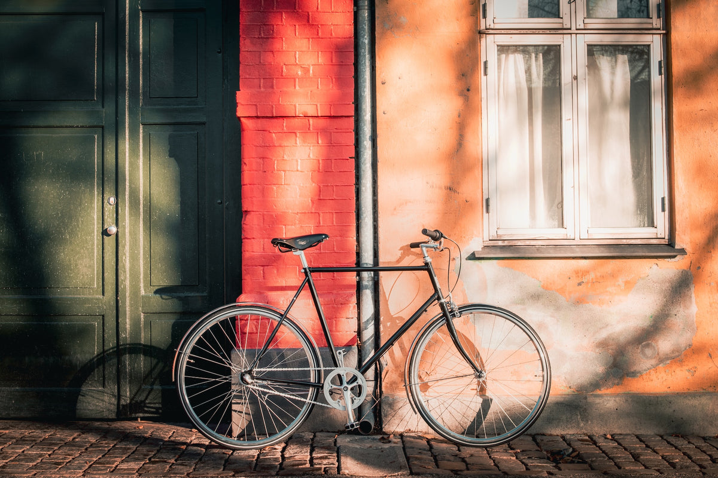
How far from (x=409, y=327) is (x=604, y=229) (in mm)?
1590

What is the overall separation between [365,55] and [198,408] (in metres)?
2.82

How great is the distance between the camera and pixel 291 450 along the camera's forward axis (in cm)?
343

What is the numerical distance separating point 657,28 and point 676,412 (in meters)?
2.71

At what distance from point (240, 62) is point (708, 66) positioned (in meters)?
3.27

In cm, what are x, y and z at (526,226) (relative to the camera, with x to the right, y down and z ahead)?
(121, -9, 399)

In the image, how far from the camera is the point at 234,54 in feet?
13.5

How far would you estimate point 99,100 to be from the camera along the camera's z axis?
4.12 m

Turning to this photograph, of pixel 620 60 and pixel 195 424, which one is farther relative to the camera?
pixel 620 60

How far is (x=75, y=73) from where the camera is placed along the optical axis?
13.6 feet

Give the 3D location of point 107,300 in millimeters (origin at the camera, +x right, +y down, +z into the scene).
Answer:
(-1853, 457, 4082)

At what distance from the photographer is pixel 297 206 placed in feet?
12.4

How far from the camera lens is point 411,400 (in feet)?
11.4

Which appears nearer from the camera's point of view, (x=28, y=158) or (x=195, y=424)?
(x=195, y=424)

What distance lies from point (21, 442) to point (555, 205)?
394cm

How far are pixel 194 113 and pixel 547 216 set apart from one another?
270 cm

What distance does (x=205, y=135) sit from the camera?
13.5 feet

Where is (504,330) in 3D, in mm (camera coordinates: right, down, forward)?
(1003, 635, 3820)

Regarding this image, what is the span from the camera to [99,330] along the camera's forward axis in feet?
13.4

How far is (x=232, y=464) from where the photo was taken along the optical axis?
10.6ft
